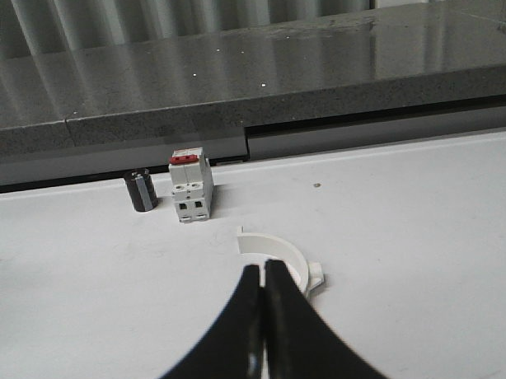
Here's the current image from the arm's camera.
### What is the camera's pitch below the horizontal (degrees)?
30 degrees

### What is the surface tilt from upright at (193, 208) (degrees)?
0 degrees

